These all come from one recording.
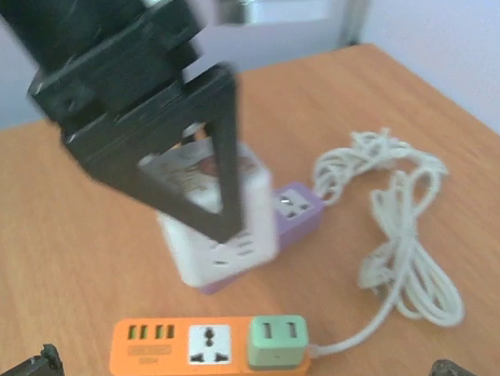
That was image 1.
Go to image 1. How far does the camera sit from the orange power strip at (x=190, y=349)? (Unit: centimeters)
33.8
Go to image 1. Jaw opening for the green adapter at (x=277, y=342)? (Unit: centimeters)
4.3
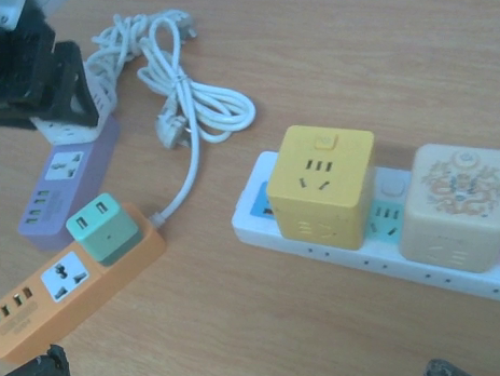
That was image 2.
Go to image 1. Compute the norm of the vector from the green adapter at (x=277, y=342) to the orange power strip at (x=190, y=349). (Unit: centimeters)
7.9
